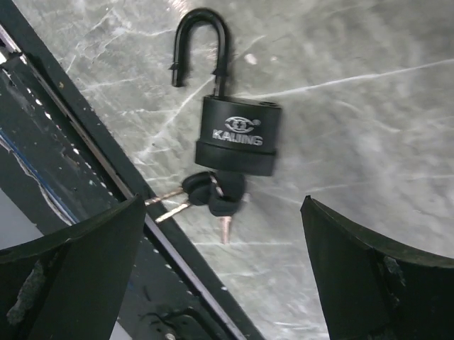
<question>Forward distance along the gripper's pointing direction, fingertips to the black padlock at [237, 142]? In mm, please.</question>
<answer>Around 50 millimeters.</answer>
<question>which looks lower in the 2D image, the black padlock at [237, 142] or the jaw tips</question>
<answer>The jaw tips.</answer>
